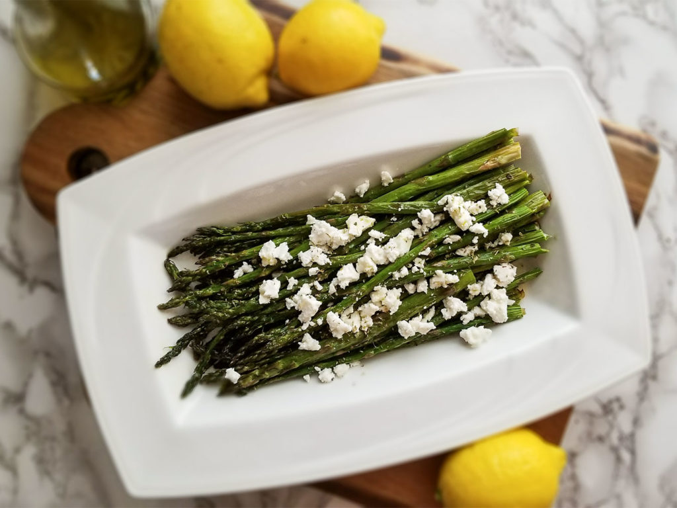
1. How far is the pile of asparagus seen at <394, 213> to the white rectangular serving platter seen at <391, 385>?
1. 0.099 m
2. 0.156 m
1.
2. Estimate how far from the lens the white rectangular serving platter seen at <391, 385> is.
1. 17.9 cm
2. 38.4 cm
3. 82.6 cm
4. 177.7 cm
2.
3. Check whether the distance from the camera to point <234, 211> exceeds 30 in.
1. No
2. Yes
1.
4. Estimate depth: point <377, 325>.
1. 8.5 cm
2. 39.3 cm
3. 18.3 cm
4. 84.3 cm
2.
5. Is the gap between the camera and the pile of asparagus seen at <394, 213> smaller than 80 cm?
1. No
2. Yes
2.
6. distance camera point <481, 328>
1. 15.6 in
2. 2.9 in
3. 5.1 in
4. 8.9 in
1.
